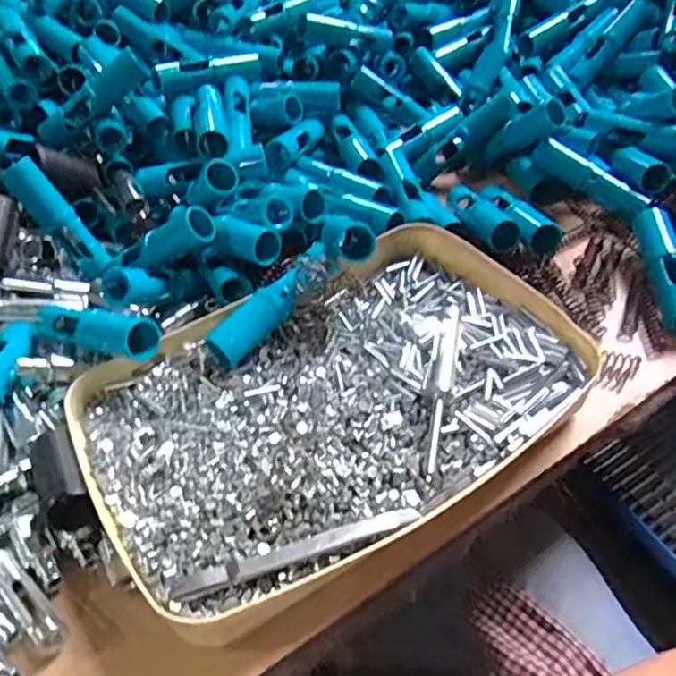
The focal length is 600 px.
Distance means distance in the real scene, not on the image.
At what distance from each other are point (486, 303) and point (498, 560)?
0.243 meters

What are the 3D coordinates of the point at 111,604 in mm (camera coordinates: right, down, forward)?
(-136, 160, 359)

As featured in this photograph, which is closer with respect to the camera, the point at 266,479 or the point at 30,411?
the point at 266,479

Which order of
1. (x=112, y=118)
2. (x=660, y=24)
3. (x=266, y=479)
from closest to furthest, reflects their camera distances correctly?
(x=266, y=479)
(x=112, y=118)
(x=660, y=24)

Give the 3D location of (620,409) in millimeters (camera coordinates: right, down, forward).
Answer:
(206, 52, 436)

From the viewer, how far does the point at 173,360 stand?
1.493 ft

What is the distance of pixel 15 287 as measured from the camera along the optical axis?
1.641 feet

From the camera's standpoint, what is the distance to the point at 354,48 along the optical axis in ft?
2.357

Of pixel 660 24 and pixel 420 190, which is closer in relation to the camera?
pixel 420 190

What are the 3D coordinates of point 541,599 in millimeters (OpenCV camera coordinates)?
(162, 209, 476)

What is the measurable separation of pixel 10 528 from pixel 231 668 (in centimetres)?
17.4

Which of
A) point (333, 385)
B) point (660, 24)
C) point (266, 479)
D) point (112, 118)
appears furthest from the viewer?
point (660, 24)

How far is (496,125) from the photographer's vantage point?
24.82 inches

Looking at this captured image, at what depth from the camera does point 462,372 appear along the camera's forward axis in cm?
41.9

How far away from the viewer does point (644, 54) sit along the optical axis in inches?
27.97

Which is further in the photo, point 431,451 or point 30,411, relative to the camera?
point 30,411

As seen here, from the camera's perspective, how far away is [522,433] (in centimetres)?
37.3

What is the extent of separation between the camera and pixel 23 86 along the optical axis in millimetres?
578

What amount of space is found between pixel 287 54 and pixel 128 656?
0.649 metres

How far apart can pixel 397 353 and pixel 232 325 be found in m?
0.122

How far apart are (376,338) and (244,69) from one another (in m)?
0.387

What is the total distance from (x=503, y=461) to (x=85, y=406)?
294 millimetres

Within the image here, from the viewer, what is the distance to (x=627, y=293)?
1.667 feet
